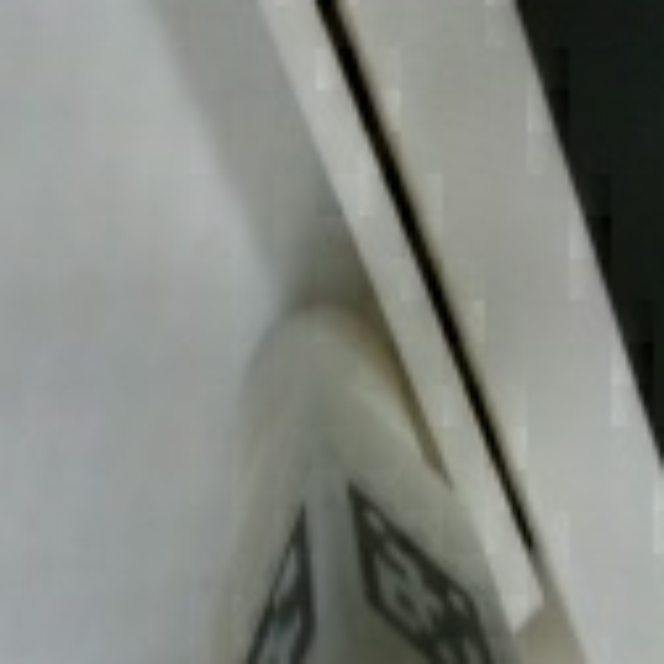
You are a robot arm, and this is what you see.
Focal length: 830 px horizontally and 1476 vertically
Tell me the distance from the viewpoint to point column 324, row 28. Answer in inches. 4.6in
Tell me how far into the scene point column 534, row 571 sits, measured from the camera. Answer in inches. 5.3in
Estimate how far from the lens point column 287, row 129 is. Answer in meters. 0.143m
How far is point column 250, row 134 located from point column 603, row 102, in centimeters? 6.4cm
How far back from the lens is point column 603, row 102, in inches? 6.0in
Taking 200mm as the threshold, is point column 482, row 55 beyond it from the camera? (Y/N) N
